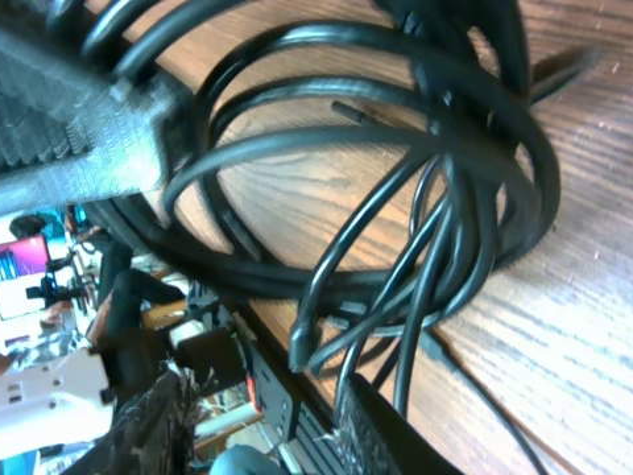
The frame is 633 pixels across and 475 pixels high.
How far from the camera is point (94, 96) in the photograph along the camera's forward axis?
6.9 cm

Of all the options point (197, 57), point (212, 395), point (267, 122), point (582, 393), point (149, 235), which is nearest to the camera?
point (149, 235)

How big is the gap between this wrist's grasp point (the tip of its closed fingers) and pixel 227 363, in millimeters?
344

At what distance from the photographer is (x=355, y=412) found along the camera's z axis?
3.16 inches

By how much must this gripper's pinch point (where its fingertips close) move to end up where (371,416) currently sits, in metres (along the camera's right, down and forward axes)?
(0.019, -0.005, -0.022)

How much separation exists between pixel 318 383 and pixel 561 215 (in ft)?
0.84

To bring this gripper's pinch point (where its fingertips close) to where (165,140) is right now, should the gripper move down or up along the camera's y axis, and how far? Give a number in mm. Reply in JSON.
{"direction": "up", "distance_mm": 51}

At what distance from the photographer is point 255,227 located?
424mm

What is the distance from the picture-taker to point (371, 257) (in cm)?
29.2

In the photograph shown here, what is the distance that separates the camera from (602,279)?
18.0 centimetres

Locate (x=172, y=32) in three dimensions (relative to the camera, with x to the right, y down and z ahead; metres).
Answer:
(-0.024, -0.034, 0.069)

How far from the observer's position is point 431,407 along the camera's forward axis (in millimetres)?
273

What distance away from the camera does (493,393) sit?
23.4 cm

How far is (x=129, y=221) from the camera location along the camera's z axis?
4.01 inches

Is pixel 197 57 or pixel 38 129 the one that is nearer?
pixel 38 129

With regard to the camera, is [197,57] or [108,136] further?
[197,57]

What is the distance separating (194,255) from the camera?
4.40 inches

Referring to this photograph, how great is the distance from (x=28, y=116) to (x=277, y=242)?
31.9cm

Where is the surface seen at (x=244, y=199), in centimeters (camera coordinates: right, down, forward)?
(-7.4, -3.8, 43.1)

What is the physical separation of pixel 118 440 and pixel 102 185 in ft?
0.16

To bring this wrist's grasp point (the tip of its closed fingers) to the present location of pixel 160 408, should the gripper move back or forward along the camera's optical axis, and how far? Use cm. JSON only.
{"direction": "back", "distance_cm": 2.5}

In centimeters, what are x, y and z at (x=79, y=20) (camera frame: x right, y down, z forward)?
(-4.3, -3.9, 7.3)

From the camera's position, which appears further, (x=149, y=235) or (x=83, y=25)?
(x=149, y=235)

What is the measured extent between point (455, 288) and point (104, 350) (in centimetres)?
34.1

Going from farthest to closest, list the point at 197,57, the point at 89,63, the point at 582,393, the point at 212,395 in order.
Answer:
the point at 197,57 → the point at 212,395 → the point at 582,393 → the point at 89,63

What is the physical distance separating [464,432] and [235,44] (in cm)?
35.1
